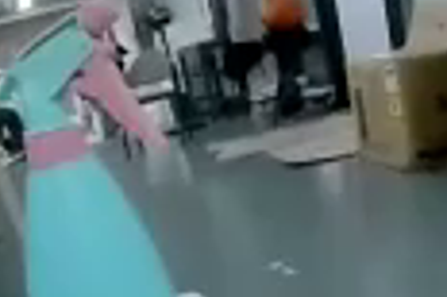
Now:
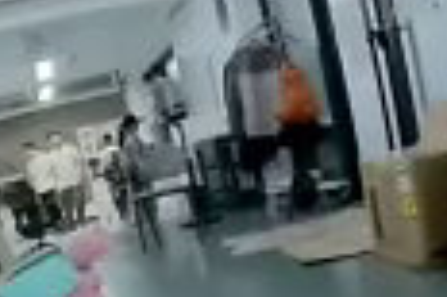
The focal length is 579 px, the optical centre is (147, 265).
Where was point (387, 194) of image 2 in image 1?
[373, 95]
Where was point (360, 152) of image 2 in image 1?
[346, 55]
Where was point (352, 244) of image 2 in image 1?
[337, 148]
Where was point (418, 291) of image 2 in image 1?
[402, 190]
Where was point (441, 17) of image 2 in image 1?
out of view
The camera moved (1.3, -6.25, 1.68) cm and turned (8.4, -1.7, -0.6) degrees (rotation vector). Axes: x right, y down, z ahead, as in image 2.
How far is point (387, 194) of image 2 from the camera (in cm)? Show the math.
Same point in image 1: (373, 95)
Lens distortion: too large to triangulate
Estimated depth ~ 242.8 cm
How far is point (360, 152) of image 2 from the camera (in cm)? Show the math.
Same point in image 1: (346, 55)
Lens distortion: too large to triangulate
Estimated depth ~ 410.3 cm
